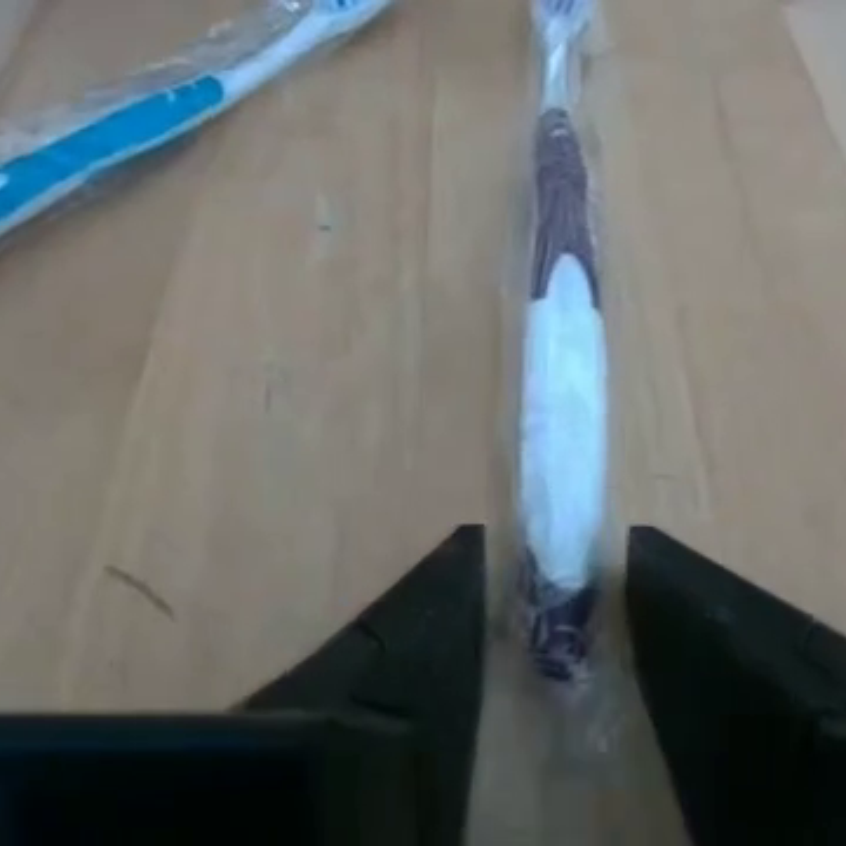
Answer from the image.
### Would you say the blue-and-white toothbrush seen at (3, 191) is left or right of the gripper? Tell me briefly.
Left!

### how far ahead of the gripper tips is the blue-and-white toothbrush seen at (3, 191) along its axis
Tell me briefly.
About 1.9 in, forward only.

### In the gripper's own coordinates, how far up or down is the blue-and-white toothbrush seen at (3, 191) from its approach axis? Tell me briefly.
That's 1.9 in up, gripper frame.

